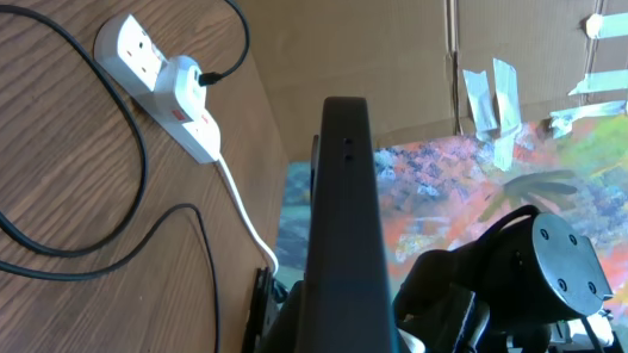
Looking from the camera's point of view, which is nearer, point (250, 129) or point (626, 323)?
point (250, 129)

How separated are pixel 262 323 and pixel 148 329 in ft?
0.792

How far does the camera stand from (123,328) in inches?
13.40

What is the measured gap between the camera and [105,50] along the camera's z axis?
1.166 feet

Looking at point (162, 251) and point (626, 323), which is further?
point (626, 323)

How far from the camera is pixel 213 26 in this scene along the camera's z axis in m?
0.651

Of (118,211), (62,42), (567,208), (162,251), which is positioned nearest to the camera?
(62,42)

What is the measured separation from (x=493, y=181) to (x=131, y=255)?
979 millimetres

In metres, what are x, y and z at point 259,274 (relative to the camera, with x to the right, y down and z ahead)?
(-0.090, 0.163, 0.659)

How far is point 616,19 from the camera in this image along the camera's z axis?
30.59 inches

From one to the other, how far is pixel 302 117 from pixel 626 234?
43.38 inches

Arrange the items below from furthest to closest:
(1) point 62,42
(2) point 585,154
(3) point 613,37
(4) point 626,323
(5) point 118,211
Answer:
(4) point 626,323 → (2) point 585,154 → (3) point 613,37 → (5) point 118,211 → (1) point 62,42

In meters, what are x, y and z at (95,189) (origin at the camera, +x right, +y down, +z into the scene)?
(-0.182, 0.010, 0.334)

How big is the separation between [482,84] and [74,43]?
0.816 m

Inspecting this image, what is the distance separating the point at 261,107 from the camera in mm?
842

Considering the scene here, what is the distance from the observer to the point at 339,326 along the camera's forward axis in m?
0.063

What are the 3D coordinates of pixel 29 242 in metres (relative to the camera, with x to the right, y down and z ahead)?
(-0.184, 0.043, 0.263)

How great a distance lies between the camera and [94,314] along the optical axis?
313 millimetres

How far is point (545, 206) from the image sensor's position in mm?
1119

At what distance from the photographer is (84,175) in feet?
1.062

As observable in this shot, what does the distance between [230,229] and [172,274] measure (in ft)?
0.553

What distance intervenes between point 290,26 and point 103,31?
20.10 inches

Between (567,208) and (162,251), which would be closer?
(162,251)
